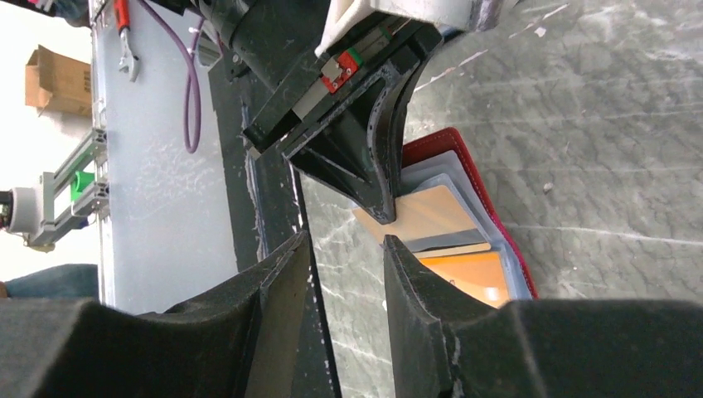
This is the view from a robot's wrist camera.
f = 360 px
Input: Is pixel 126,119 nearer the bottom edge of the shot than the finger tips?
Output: No.
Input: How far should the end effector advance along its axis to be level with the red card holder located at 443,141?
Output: 8.0 cm.
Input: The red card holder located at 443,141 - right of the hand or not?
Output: Yes.
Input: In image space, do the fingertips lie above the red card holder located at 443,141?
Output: No.
